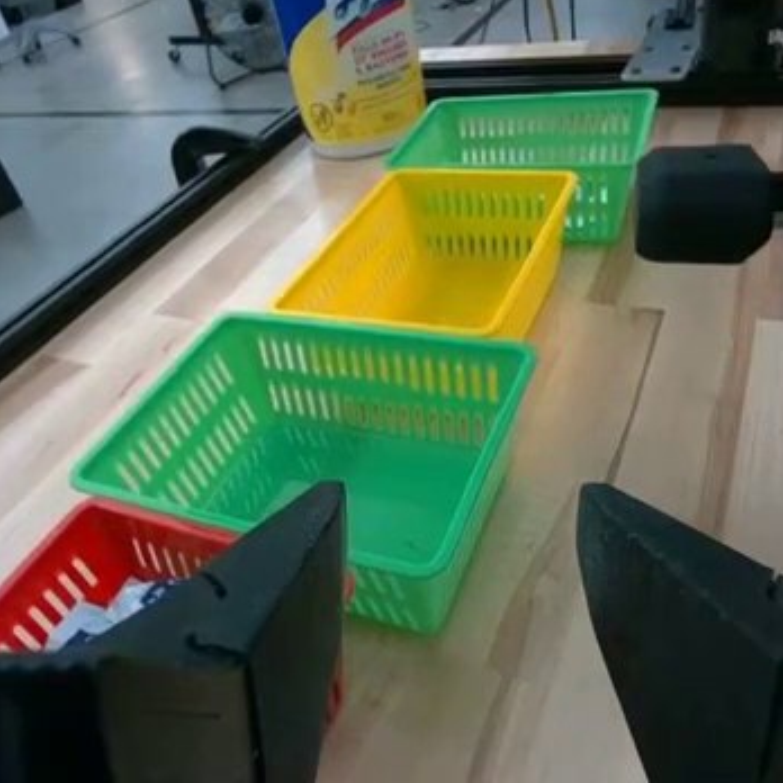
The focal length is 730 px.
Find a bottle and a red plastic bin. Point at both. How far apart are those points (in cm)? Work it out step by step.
Bottle: at (343, 10), depth ≈ 53.2 cm
Red plastic bin: at (113, 543), depth ≈ 26.2 cm
Offset in the image plane ≈ 33.8 cm
Depth offset = 53.2 − 26.2 = 27.0 cm
Straight-line distance = √(offset in the image plane² + depth offset²) = √(33.8² + 27.0²) = 43.3 cm
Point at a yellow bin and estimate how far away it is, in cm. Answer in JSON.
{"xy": [439, 257], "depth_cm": 44.7}
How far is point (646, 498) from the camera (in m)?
0.289
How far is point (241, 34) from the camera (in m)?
3.686
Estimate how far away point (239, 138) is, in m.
0.610
